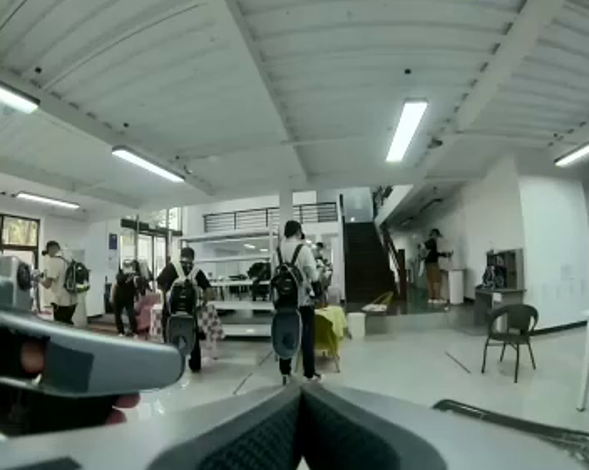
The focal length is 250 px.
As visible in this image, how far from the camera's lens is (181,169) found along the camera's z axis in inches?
140.82

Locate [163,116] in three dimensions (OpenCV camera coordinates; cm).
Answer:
(-144.6, -133.9, 254.1)

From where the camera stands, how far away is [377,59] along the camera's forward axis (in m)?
1.912

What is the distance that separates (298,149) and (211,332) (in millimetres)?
2818

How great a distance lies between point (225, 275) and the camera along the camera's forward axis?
4481 millimetres

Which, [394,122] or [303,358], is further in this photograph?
[394,122]

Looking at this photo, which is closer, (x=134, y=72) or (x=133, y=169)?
(x=134, y=72)

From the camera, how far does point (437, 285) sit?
193.99 inches

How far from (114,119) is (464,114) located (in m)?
3.869

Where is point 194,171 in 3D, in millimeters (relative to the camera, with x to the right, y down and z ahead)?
(-1679, -1095, 4124)

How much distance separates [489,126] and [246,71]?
9.718 feet

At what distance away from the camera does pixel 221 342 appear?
3.954 metres

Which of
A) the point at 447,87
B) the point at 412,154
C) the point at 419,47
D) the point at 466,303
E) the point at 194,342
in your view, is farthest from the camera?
the point at 466,303

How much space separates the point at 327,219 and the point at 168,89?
13.848 ft

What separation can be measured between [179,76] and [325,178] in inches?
116.31

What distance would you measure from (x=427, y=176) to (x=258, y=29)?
373.0 cm

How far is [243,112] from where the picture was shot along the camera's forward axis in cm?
266.0

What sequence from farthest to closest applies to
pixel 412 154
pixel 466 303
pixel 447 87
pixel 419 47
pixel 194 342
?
pixel 466 303 → pixel 412 154 → pixel 194 342 → pixel 447 87 → pixel 419 47

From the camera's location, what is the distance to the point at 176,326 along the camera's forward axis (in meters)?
2.520

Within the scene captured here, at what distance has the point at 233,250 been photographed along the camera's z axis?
4527 millimetres

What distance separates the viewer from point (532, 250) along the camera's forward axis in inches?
112.48

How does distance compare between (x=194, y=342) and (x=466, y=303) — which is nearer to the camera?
(x=194, y=342)

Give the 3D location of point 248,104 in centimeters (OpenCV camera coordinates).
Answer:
(-48.1, -137.5, 252.3)
